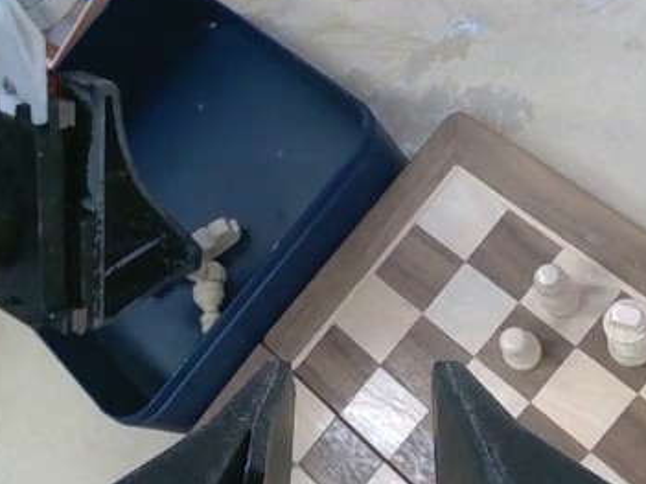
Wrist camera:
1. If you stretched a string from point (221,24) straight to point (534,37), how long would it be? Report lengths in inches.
7.2 inches
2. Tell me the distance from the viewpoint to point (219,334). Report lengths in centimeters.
35.9 centimeters
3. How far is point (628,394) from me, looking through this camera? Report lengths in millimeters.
307 millimeters
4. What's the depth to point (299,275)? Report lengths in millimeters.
374 millimeters
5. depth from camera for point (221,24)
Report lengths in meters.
0.476 meters
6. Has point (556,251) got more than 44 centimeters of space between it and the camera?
No
